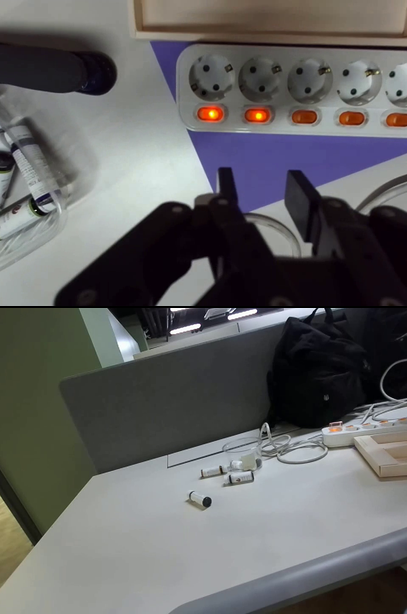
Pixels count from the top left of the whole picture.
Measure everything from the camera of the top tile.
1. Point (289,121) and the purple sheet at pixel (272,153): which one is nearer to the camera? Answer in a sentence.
Between the purple sheet at pixel (272,153) and point (289,121), the nearer to the camera turns out to be point (289,121).
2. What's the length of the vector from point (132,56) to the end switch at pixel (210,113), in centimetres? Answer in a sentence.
As the crow flies, point (132,56) to the end switch at pixel (210,113) is 9.7cm.
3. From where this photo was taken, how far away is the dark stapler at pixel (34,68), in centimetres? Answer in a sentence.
The dark stapler at pixel (34,68) is at a depth of 24.8cm.
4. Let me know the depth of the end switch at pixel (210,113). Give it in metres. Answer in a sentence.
The end switch at pixel (210,113) is at a depth of 0.275m.
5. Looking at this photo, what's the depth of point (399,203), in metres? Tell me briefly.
The range from the camera to point (399,203) is 0.334m.
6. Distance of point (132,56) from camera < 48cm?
yes
